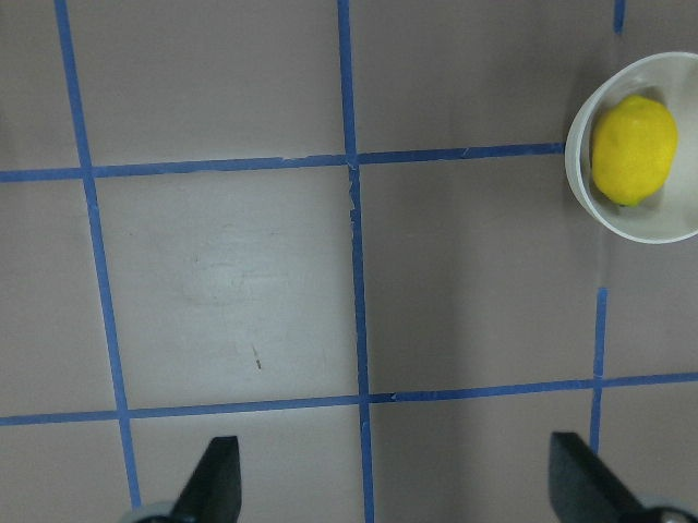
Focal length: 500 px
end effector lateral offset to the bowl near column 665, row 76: 252mm right
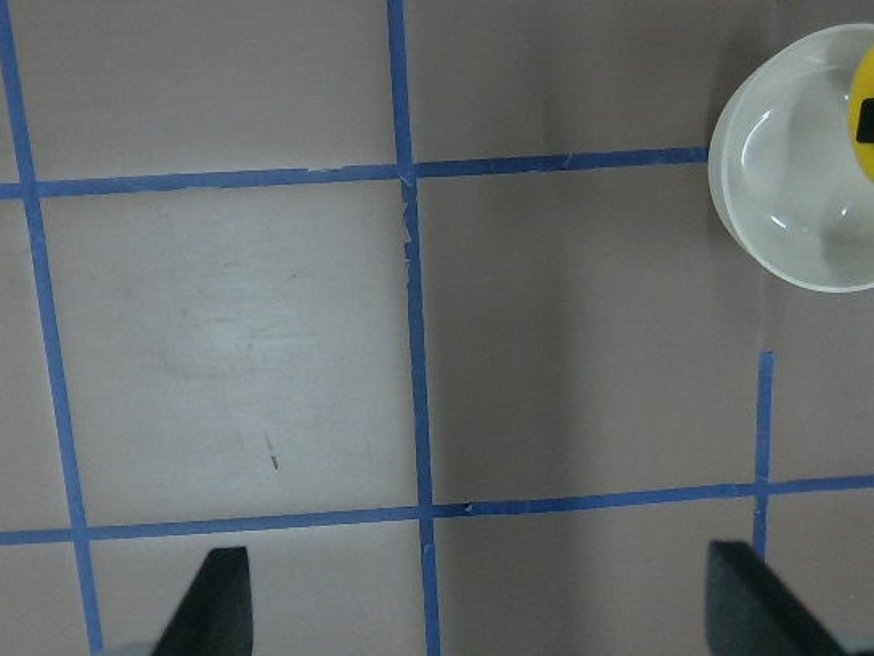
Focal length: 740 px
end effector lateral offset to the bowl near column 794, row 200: 236mm right
